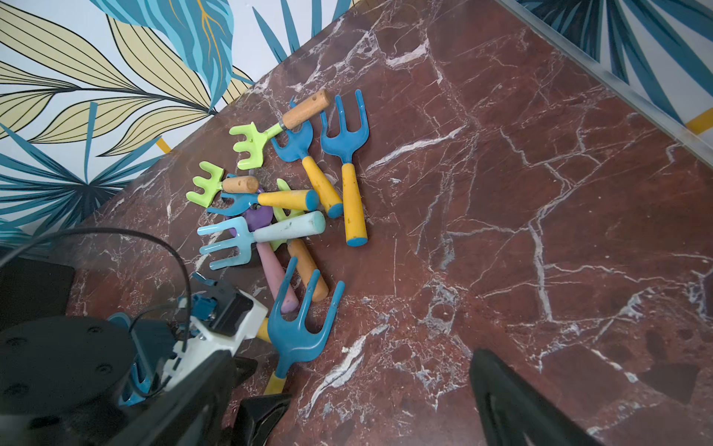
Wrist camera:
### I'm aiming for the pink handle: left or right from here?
left

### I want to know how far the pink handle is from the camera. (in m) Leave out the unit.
0.33

